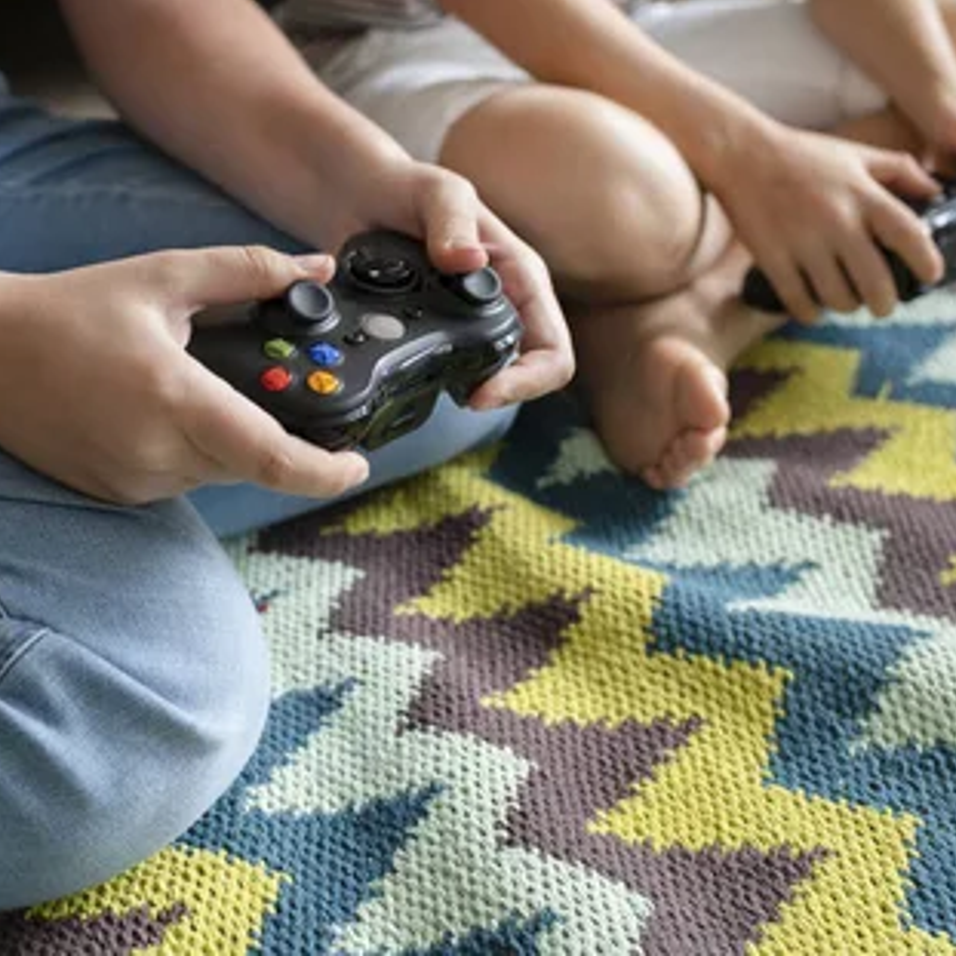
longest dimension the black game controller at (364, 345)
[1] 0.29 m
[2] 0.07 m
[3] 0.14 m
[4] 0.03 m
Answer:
[3] 0.14 m
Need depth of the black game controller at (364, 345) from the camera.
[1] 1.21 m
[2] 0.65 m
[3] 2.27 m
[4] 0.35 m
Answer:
[1] 1.21 m
